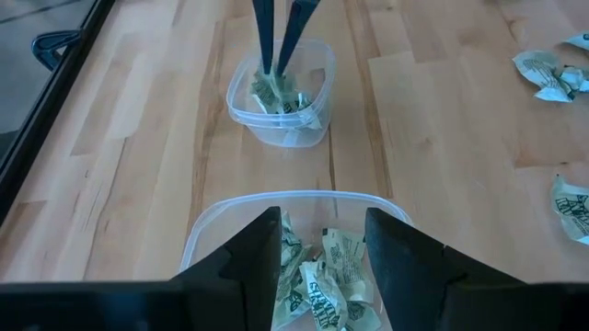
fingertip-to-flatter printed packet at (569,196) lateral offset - 6.5 inches right
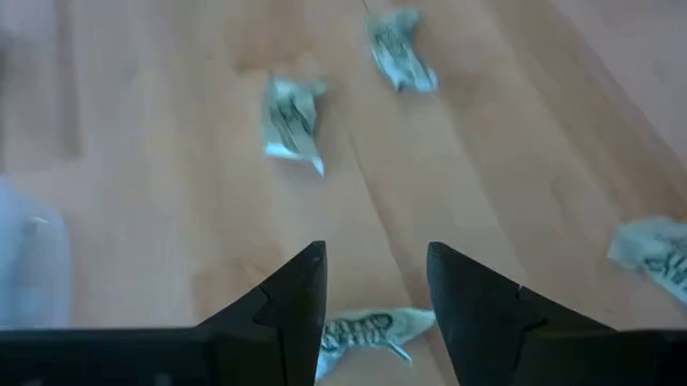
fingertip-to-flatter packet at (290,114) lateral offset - 1.4 inches left
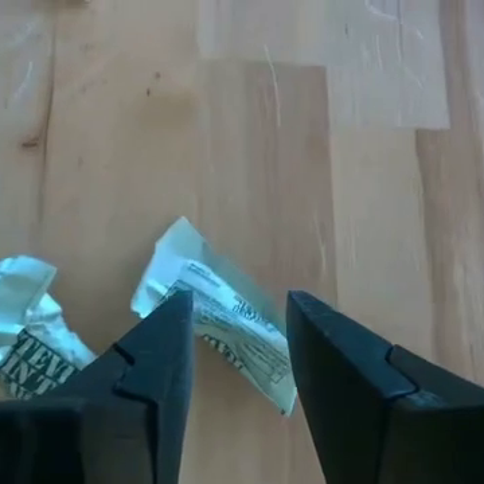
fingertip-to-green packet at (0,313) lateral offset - 2.5 inches left
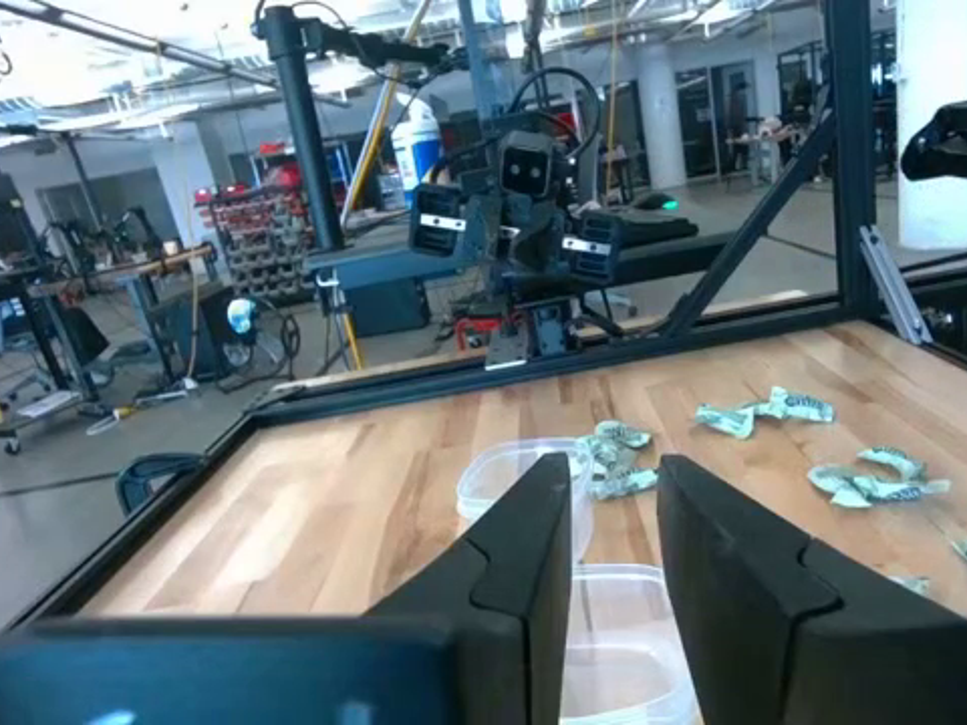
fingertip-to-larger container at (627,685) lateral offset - 0.7 inches right
